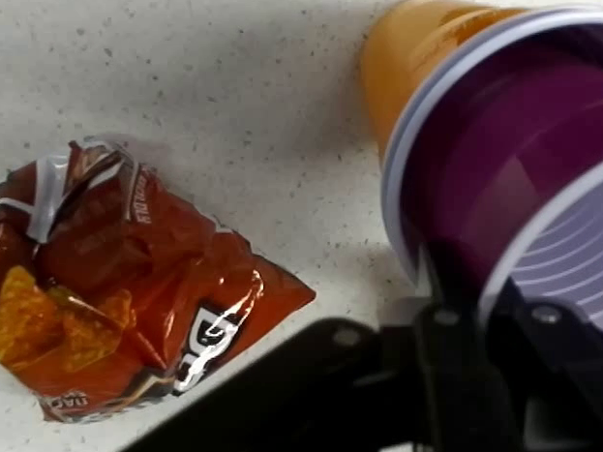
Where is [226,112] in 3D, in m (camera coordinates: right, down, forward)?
(-0.031, -0.047, 0.294)

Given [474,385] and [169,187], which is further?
[169,187]

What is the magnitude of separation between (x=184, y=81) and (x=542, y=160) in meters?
0.182

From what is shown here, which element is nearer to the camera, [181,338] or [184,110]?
[181,338]

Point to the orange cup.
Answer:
(424, 55)

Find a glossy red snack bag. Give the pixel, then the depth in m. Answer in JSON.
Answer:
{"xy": [91, 286], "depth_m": 0.242}

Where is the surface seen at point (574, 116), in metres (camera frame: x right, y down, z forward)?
(0.056, -0.022, 0.143)

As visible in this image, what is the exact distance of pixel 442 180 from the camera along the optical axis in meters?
0.167

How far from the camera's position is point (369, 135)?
30.7 cm

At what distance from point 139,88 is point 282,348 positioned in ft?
0.632

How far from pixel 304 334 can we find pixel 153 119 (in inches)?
7.47

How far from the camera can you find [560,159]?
0.133 metres

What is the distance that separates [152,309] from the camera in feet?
0.822

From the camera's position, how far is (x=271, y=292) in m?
0.298

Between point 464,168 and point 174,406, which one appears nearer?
point 464,168

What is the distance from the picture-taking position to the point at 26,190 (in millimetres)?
250

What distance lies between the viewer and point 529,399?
12.2cm

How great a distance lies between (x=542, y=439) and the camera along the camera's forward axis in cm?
11.1

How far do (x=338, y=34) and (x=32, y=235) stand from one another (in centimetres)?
14.0
